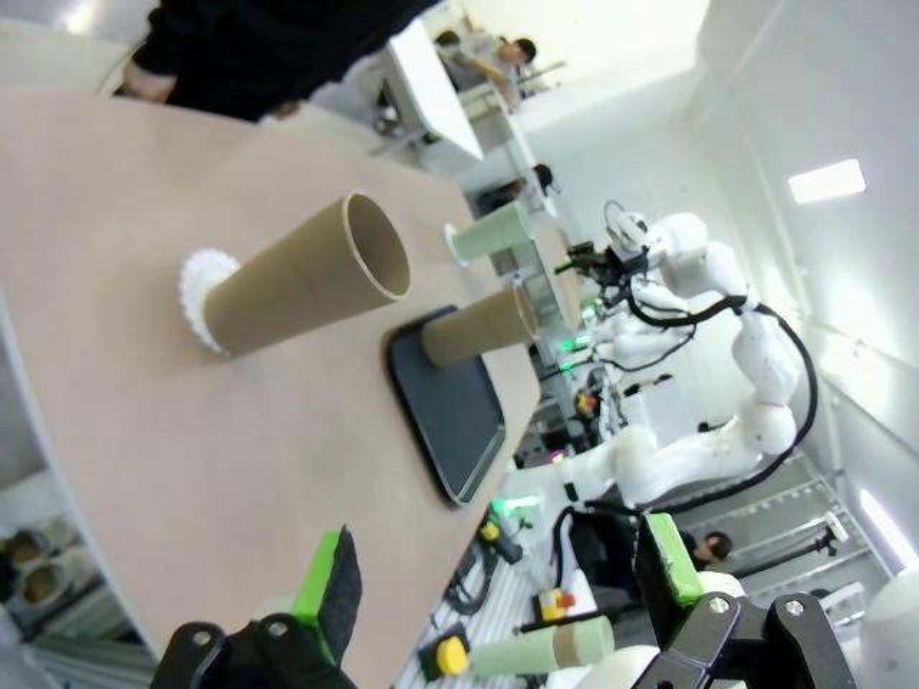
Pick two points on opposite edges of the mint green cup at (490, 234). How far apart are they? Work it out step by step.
True size ≈ 7.3 cm
Edges: (484, 218), (496, 251)
Size in the image = √((496 − 484)² + (251 − 218)²) = 35 px
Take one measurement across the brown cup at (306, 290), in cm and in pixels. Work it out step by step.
True size ≈ 7.1 cm
Edges: (287, 235), (319, 326)
Size in the image = √((319 − 287)² + (326 − 235)²) = 96 px
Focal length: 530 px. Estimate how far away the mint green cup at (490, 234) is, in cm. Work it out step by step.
Distance from the camera = focal length × true size ÷ size in the image = 530 × 7.3 ÷ 35 = 110.5 cm
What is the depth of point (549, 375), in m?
2.56
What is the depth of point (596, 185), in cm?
519.2
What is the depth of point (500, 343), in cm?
72.8
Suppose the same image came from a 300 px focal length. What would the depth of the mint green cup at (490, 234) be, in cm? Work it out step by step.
Distance from the camera = focal length × true size ÷ size in the image = 300 × 7.3 ÷ 35 = 62.6 cm
